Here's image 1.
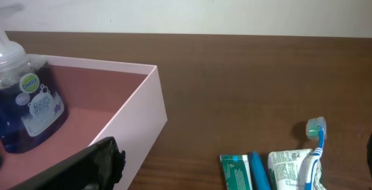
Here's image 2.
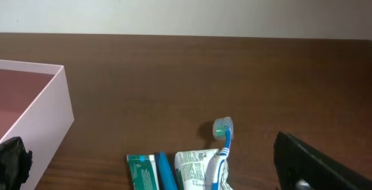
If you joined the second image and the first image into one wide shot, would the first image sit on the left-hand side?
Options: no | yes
yes
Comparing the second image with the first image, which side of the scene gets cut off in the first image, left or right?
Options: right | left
right
